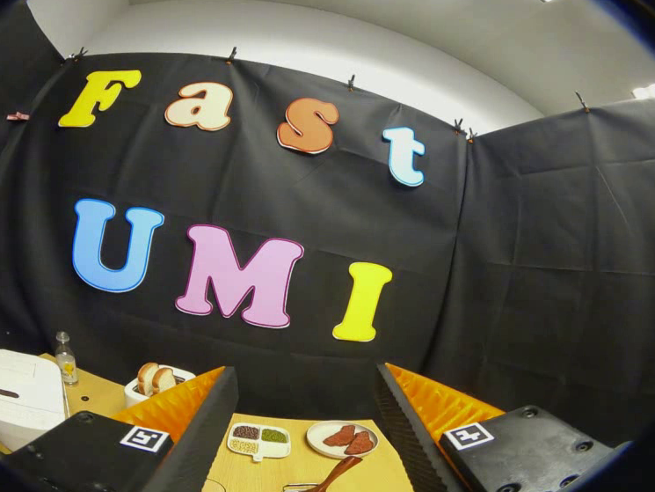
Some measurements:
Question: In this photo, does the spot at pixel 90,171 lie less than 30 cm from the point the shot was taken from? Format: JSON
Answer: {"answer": false}

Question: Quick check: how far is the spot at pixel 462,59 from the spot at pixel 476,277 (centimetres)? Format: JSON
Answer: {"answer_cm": 180.5}

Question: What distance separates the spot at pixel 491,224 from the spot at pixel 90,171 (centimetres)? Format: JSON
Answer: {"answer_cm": 148.7}

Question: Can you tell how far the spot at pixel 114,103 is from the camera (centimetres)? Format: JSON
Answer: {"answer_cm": 69.1}

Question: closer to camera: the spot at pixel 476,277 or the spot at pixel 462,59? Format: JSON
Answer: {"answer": "spot at pixel 476,277"}

